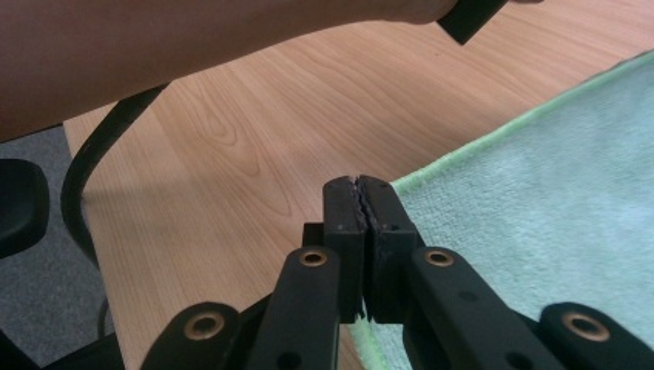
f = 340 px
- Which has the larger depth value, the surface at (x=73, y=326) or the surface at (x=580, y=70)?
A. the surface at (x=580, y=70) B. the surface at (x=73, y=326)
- B.
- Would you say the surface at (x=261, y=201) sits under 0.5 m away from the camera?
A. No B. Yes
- B.
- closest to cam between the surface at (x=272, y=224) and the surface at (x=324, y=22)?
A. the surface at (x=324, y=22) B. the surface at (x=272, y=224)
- A.
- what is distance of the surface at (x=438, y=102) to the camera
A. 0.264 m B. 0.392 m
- A.
